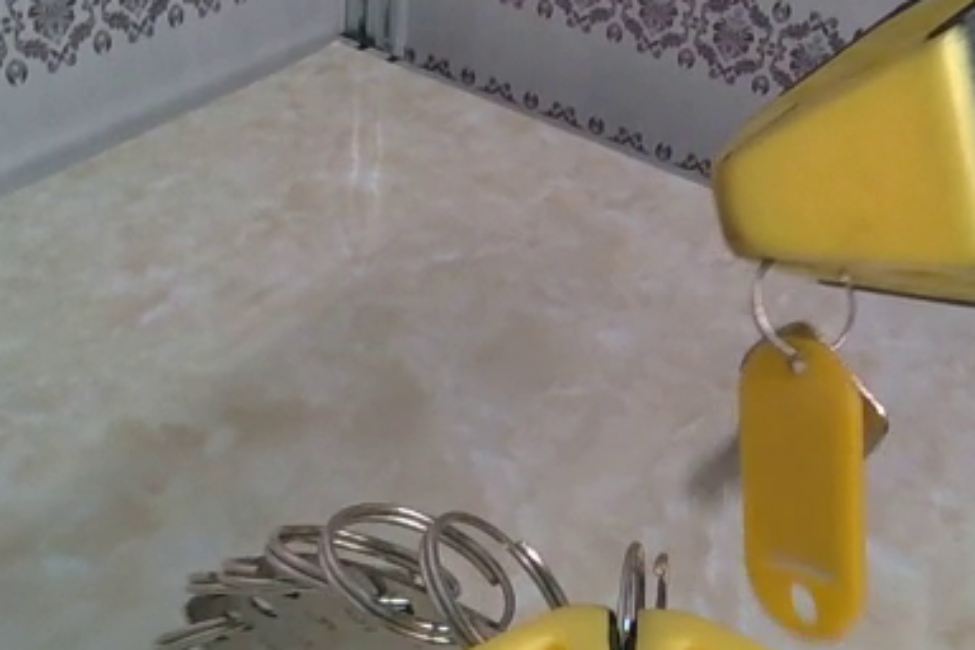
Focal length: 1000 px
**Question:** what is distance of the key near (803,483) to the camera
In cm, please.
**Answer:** 15.7 centimetres

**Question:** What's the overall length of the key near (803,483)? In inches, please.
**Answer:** 2.0 inches

